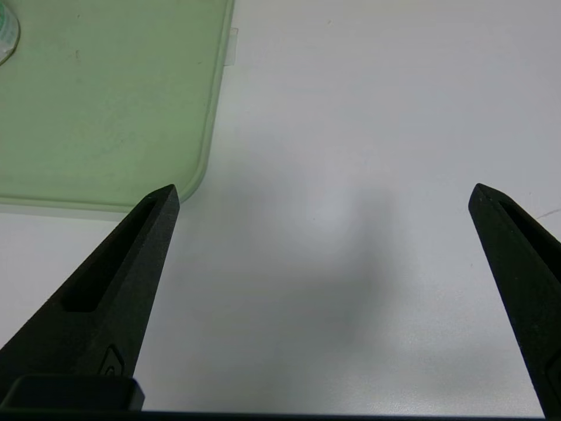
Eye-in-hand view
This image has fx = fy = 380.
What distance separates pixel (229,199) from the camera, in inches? 8.9 in
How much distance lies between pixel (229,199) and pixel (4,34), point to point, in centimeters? 19.7 cm
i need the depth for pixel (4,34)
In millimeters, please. 261 mm
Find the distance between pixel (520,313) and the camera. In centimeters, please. 8.7 cm
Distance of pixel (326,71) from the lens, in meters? 0.247 m
